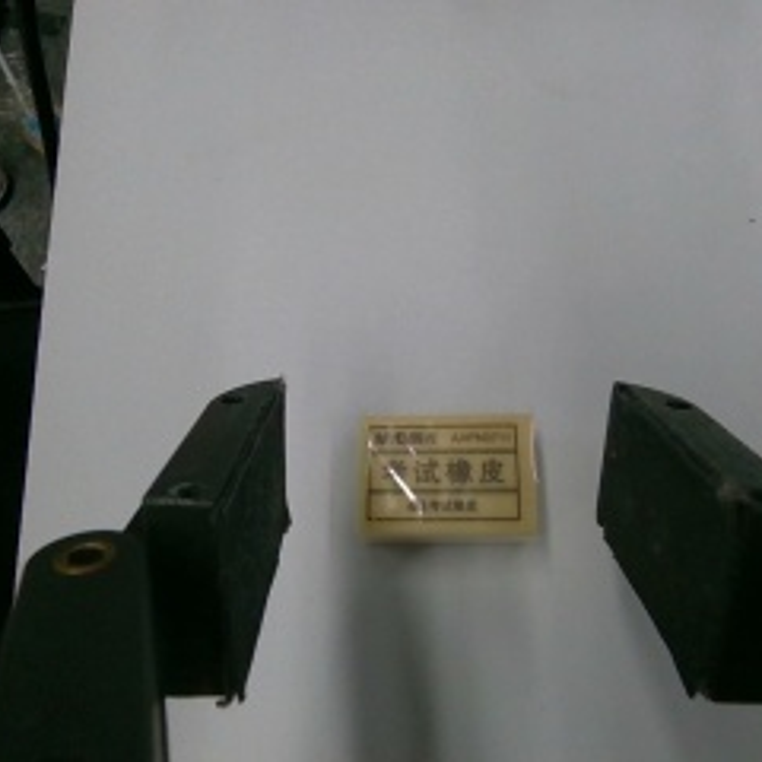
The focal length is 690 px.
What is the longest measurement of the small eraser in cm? 3.2
